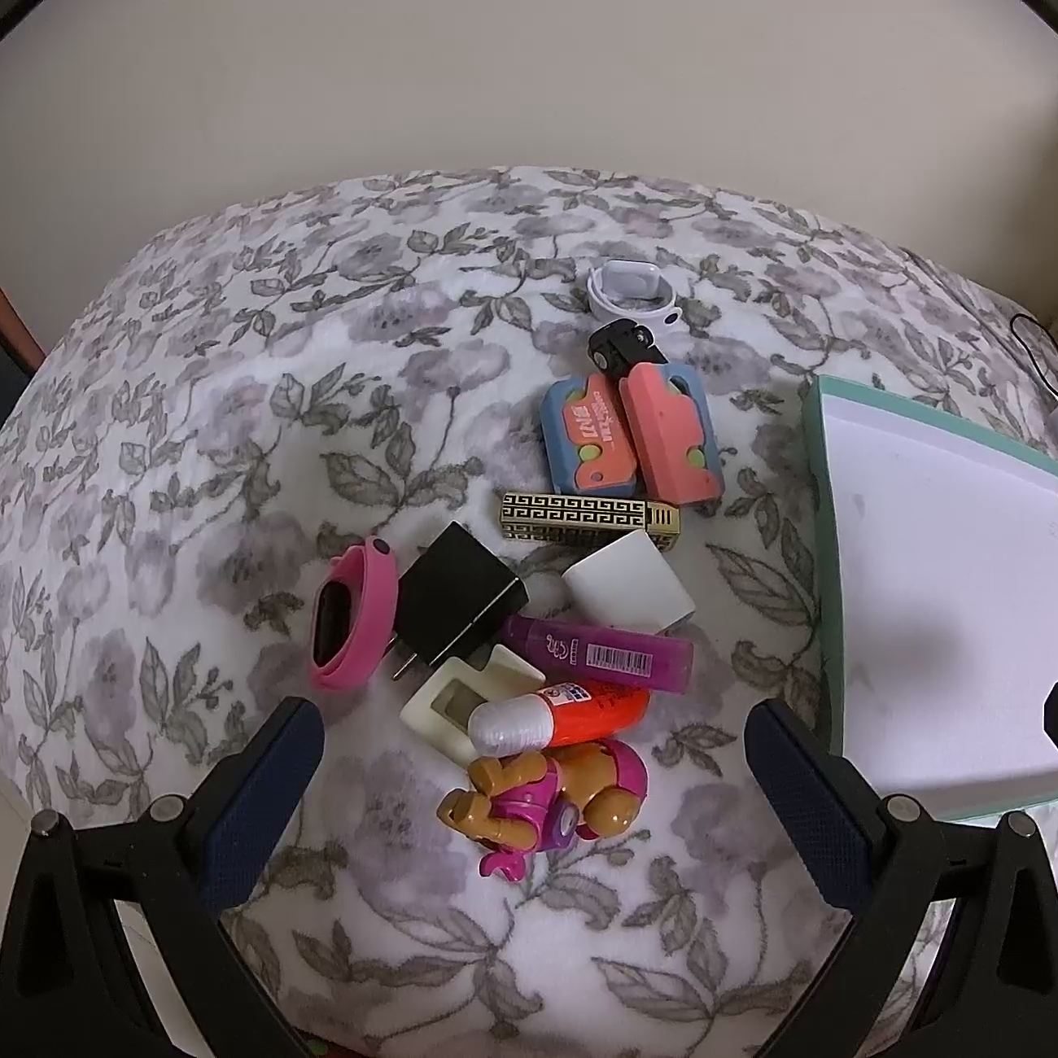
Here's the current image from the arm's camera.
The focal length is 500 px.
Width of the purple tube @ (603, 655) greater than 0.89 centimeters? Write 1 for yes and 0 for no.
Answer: 1
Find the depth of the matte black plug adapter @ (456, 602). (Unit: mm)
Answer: approx. 199 millimeters
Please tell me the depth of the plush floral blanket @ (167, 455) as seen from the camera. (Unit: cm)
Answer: approx. 28.0 centimeters
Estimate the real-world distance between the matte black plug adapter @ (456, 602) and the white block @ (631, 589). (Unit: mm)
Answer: approx. 71 millimeters
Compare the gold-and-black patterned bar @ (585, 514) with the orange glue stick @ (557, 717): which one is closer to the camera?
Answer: the orange glue stick
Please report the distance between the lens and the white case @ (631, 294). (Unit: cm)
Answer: approx. 30.1 centimeters
